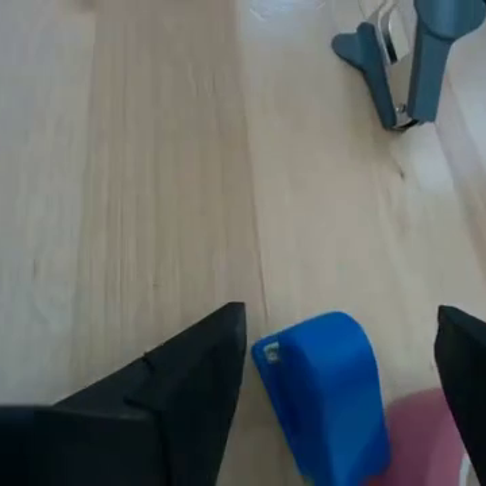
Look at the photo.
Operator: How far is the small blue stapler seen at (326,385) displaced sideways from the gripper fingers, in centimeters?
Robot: Approximately 0.4 cm left.
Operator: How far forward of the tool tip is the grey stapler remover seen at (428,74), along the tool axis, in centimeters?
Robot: Something like 7.7 cm.
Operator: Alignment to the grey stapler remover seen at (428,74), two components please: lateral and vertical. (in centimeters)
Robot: Roughly 3.8 cm right and 6.0 cm up.
